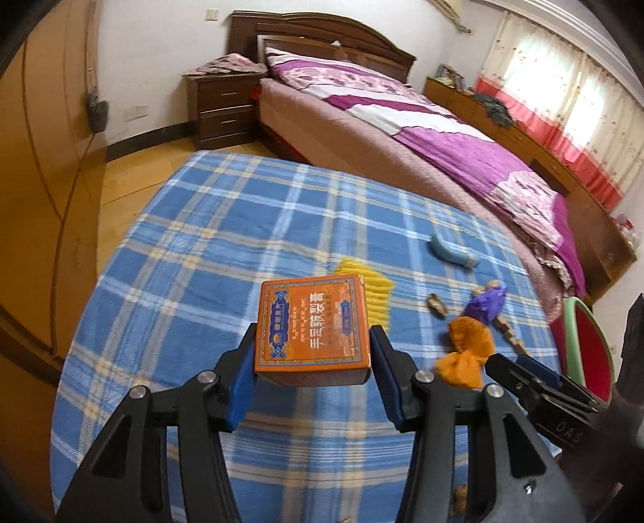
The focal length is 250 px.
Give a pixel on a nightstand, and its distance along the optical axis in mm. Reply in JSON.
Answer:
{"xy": [223, 109], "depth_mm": 1209}

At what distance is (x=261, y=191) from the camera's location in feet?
0.913

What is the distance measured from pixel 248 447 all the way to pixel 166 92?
187.7 centimetres

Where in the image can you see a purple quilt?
[403, 109]

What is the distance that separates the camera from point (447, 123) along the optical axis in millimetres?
1294

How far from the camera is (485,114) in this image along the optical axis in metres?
2.018

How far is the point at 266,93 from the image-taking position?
1199 mm

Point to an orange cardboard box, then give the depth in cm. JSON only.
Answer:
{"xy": [312, 324], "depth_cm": 10.3}

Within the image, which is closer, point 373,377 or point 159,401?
point 159,401

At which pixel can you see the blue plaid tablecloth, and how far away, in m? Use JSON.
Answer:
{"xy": [201, 250], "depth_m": 0.207}

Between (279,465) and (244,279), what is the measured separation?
14.6 cm

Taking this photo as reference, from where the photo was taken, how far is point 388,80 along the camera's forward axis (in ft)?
5.612

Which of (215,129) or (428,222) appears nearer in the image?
(428,222)

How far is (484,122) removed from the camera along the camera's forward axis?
6.821 ft

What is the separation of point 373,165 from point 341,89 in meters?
0.714

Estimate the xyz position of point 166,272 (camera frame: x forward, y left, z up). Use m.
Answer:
(0.184, 0.132, -0.005)

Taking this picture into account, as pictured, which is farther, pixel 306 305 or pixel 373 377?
pixel 373 377

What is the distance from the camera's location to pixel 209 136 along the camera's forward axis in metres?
1.292

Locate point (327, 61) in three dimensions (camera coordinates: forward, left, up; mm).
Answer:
(1409, -63, 1564)

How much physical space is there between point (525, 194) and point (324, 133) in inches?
37.53

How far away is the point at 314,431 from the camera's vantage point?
13.6cm
